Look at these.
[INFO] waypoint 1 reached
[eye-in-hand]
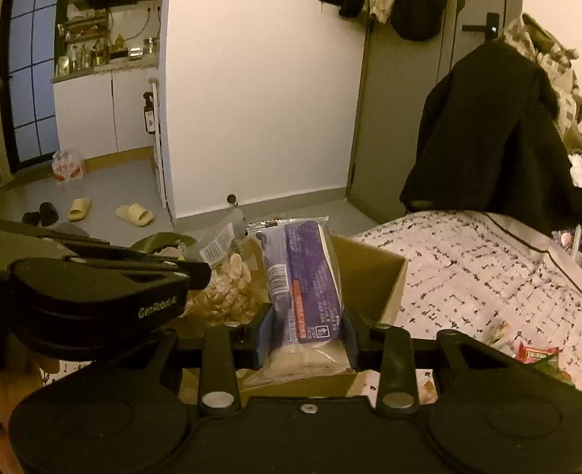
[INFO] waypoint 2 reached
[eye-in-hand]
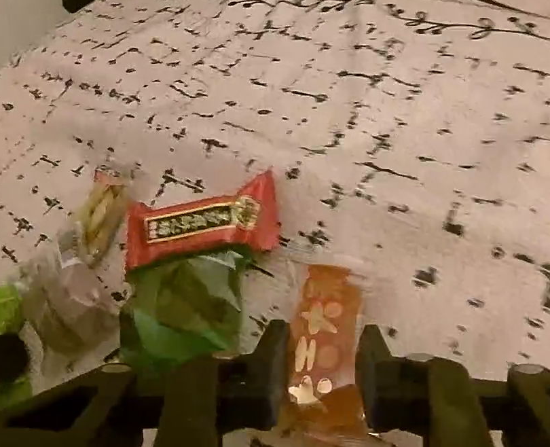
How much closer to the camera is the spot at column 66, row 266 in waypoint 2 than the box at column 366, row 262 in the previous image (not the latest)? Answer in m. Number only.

0.11

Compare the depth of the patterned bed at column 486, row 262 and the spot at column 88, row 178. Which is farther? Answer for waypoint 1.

spot at column 88, row 178

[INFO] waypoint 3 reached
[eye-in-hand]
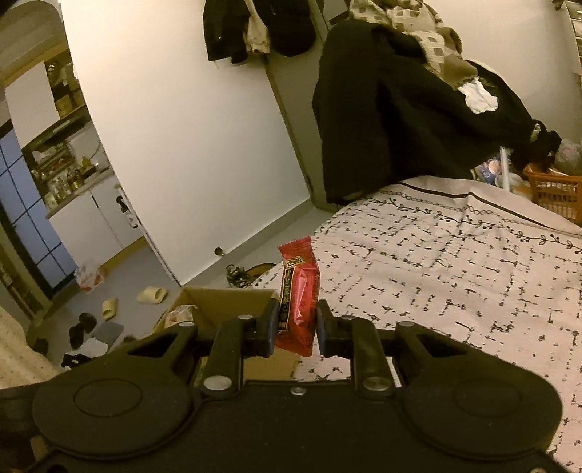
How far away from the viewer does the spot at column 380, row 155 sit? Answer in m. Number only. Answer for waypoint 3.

0.46

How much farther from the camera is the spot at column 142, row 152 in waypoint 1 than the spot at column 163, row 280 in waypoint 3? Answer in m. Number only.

0.62

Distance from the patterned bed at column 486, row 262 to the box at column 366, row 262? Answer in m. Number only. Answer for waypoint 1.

0.25

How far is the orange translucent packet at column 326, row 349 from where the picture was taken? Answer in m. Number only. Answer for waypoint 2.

0.14

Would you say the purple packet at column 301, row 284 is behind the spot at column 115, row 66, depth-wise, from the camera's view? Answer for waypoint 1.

No

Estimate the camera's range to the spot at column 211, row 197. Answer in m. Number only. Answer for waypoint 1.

1.35

